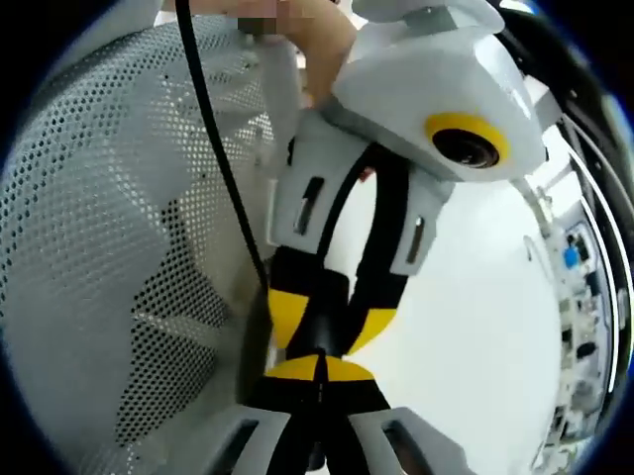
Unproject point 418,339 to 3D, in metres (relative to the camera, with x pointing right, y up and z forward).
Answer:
(0.088, -0.076, 0.158)

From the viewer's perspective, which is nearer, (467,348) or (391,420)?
(391,420)

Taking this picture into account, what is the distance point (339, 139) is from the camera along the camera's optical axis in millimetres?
74

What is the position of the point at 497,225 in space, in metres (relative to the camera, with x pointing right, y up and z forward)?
(0.377, 0.059, 0.317)

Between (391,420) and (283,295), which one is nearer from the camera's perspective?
(391,420)

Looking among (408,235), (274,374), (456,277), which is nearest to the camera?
(274,374)

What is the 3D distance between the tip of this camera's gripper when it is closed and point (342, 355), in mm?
13

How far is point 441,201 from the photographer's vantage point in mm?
94

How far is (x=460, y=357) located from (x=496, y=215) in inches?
14.20

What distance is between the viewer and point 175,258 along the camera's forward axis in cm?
12.0

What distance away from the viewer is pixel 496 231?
0.303m

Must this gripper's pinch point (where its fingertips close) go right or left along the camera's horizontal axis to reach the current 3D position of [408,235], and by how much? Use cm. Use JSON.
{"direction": "right", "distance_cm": 3.4}

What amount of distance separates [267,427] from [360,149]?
0.103m

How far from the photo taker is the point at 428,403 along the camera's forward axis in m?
0.135

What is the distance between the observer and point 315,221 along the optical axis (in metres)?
0.087

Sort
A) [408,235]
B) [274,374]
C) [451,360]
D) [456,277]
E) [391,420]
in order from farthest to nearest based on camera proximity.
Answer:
[456,277]
[451,360]
[408,235]
[274,374]
[391,420]

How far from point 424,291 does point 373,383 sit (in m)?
0.136

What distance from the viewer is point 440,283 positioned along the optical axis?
19.1 centimetres

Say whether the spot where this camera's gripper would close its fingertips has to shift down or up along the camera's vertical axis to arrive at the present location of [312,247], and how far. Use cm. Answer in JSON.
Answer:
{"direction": "up", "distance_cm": 5.8}

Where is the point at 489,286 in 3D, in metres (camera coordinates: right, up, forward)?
(0.247, -0.048, 0.224)

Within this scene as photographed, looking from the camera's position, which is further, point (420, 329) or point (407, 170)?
point (420, 329)

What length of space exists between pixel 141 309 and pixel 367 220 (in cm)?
19.6

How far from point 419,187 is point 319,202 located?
0.050 m

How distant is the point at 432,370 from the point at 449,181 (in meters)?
0.162

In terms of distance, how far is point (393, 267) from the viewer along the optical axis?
104mm

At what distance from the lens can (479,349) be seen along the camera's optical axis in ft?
0.577

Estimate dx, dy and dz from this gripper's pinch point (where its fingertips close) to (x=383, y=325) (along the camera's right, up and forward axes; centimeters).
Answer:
(2.8, 1.3, -1.3)
